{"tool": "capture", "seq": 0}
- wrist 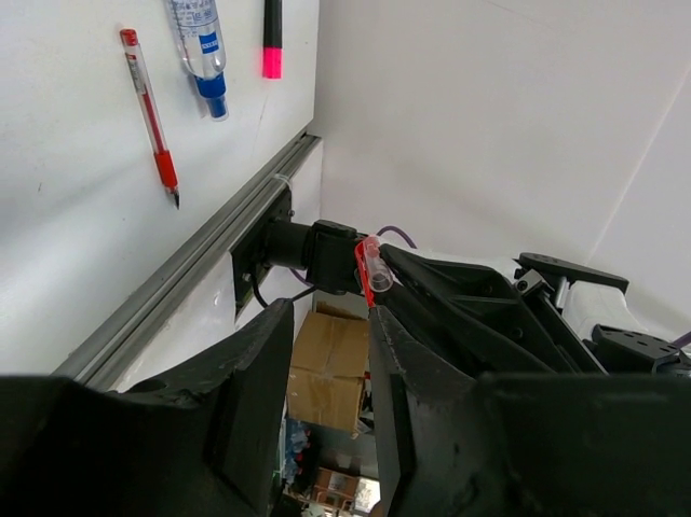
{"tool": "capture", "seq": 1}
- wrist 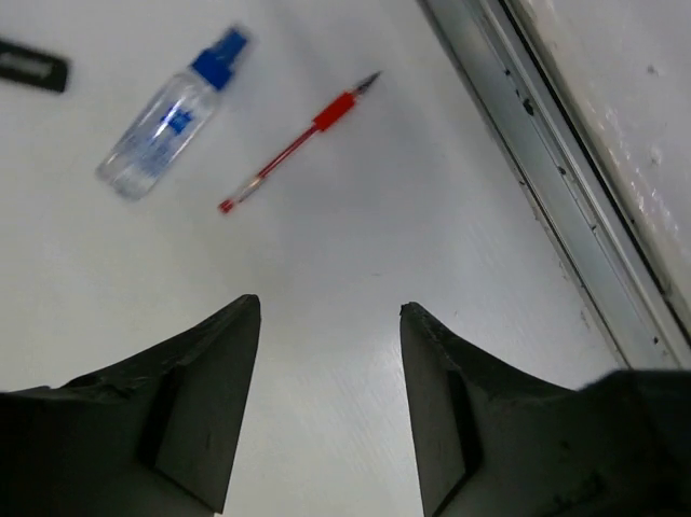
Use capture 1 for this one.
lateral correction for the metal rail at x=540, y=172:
right
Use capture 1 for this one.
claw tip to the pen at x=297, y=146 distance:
16.2 cm
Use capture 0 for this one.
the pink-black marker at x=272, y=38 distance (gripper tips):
41.2 cm
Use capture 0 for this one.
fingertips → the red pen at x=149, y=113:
22.9 cm
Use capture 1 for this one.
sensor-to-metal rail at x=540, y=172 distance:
27.6 cm
